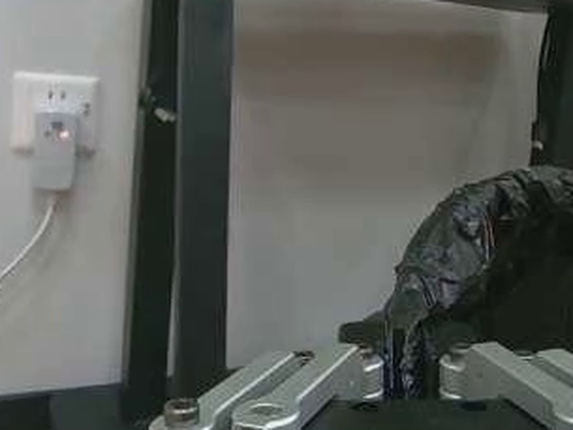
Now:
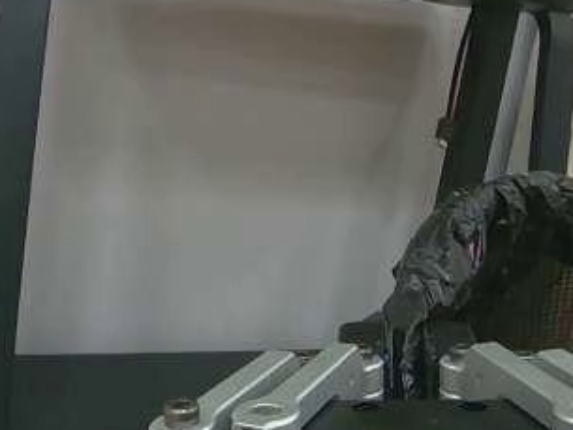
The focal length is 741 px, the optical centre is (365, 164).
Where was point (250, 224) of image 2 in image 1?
[353, 233]
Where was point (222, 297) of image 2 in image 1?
[331, 304]
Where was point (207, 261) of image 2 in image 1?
[317, 272]
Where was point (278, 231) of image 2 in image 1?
[378, 238]
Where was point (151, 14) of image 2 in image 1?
[258, 44]
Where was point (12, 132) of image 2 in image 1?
[210, 177]
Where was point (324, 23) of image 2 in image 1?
[411, 39]
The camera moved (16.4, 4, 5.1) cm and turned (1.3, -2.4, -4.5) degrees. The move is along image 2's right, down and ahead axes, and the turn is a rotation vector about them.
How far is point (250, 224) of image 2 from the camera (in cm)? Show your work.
Same point in image 1: (353, 233)
Lens distortion: small
With the camera's turn undone = (353, 233) rotated by (-1.3, 2.4, 4.5) degrees = (378, 250)
Shift in x = 378 − 250 = 128 px
Pixels from centre = 378 − 365 = 13 px
Depth = (focal length × move right − pixels from centre × move ahead) ÷ shift = (741 × 16.4 − 13 × 5.1) ÷ 128 = (12152.4 − 66.3) ÷ 128 = 12086.1 ÷ 128 = 94.4 cm
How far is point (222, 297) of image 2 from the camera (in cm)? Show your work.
Same point in image 1: (331, 304)
Lens distortion: small
With the camera's turn undone = (331, 304) rotated by (-1.3, 2.4, 4.5) degrees = (350, 319)
Shift in x = 350 − 222 = 128 px
Pixels from centre = 350 − 365 = -15 px
Depth = (focal length × move right − pixels from centre × move ahead) ÷ shift = (741 × 16.4 − (-15) × 5.1) ÷ 128 = (12152.4 − (-76.5)) ÷ 128 = 12228.9 ÷ 128 = 95.5 cm
